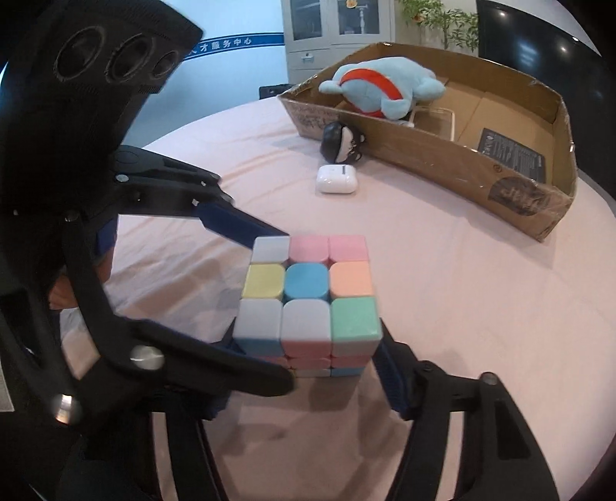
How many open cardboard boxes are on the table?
There is one open cardboard box on the table.
How far is the box at (443, 161) from where the picture was taken, in m?
0.216 m
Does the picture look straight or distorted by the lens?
Distorted, with a wide-angle, fisheye look.
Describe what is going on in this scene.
Black gripper fingers surround a pastel-coloured puzzle cube above a round table with a pale pink cover. Behind it are a small white case, a small black object and an open cardboard box with a light blue plush toy inside. A cabinet, a green plant and a dark screen-like panel are in the background.
